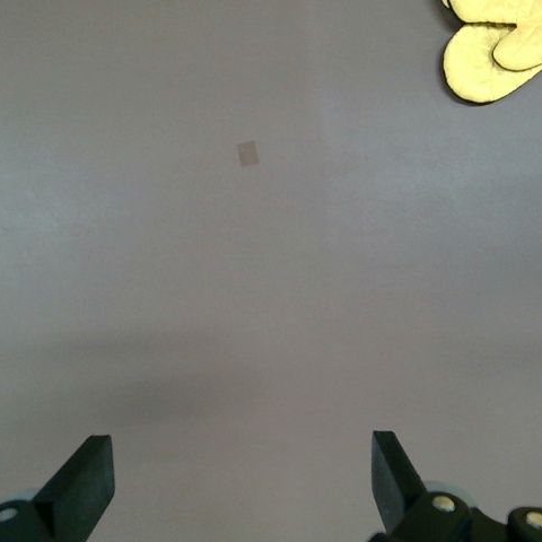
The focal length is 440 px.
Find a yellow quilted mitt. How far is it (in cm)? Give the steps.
Location: (475, 78)
Endpoints: (459, 31), (511, 92)
Apparent size = sqrt((511 - 459)^2 + (92 - 31)^2) = 80 px
Real size: about 10.0 cm
Distance = focal length * real size / apparent size = 440 * 10.0 / 80 = 55.0 cm
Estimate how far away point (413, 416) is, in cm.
59.3
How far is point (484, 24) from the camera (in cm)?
53.9
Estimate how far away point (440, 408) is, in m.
0.592
